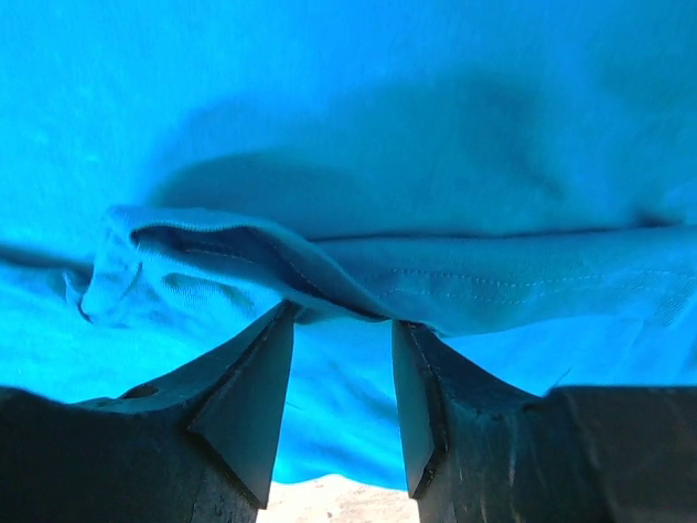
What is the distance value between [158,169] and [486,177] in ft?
0.300

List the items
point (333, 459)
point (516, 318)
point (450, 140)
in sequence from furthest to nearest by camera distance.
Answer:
point (333, 459) > point (516, 318) > point (450, 140)

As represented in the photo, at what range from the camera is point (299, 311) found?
14.6 centimetres

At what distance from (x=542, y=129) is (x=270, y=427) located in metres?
0.104

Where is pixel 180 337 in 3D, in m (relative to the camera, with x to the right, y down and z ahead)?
(-0.060, 0.027, 0.155)

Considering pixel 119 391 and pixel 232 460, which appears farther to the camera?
pixel 119 391

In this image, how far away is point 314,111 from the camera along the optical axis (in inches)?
4.31

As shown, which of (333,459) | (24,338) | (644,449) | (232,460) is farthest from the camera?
(333,459)

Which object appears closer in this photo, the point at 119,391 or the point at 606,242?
the point at 606,242

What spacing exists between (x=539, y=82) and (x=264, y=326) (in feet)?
0.308

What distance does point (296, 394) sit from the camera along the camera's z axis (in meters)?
0.175

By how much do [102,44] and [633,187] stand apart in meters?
0.140

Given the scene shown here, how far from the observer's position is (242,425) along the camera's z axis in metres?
0.088

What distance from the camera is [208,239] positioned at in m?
0.128

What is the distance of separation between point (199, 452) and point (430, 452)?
0.120 feet

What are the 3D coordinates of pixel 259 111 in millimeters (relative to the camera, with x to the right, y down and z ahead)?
(-23, -38, 111)

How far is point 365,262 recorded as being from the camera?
0.129 m

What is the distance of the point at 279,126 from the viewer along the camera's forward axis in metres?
0.113

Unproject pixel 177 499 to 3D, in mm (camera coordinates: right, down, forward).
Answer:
(-25, 35, 63)

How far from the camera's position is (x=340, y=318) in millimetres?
150

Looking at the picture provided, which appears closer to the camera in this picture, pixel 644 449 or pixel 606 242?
pixel 644 449

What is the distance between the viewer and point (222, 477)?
0.076 meters

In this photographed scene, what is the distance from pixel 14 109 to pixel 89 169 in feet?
0.072
